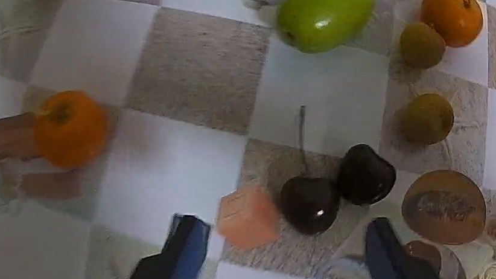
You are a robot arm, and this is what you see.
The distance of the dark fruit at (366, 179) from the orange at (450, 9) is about 10.2 centimetres.
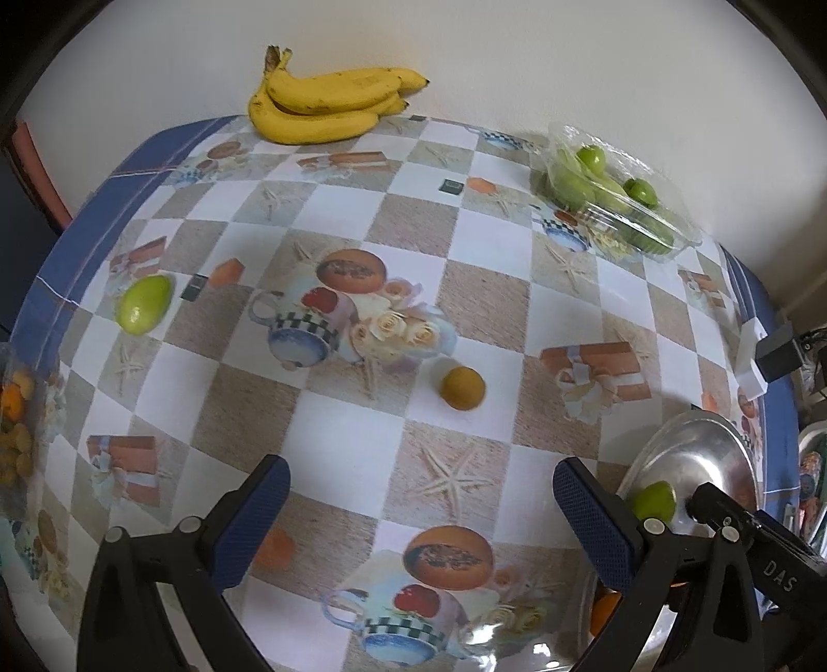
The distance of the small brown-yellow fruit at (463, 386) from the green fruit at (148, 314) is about 23.5 centimetres.
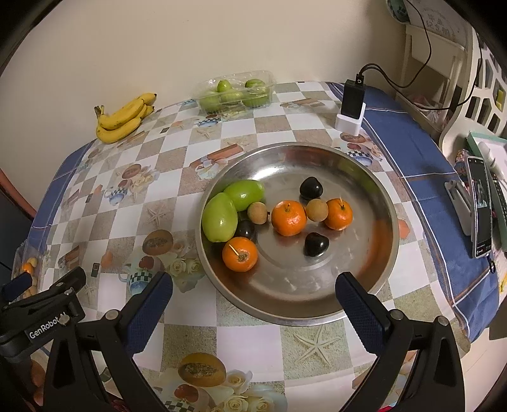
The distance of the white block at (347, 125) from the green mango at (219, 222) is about 29.1 centimetres.
